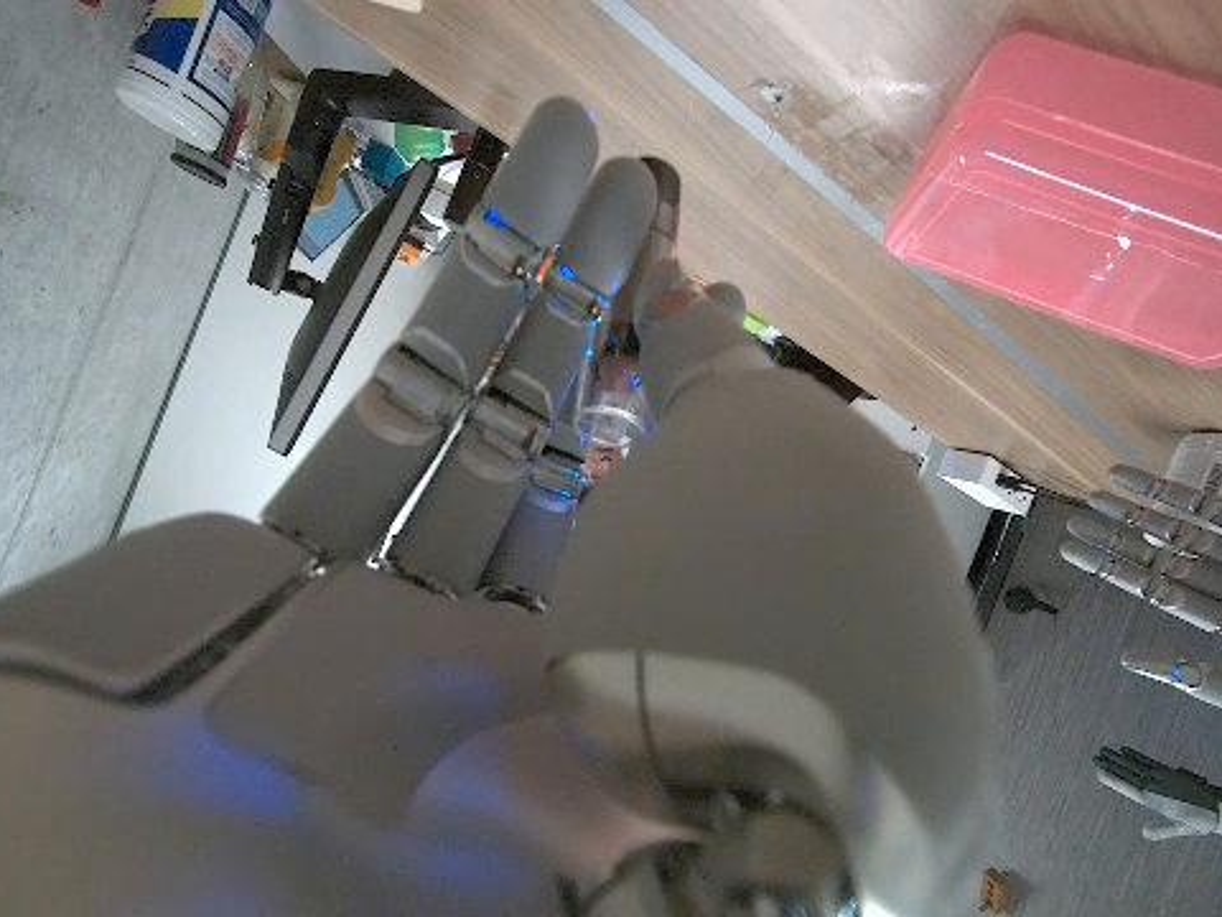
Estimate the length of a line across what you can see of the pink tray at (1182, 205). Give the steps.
Actual size ≈ 12.8 cm
Edge pixels: (1138, 345), (1216, 86)
Apparent size = √((1216 − 1138)² + (345 − 86)²) = 270 px
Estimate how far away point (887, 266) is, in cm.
48.2
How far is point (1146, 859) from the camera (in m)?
1.517
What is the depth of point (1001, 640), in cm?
194.0
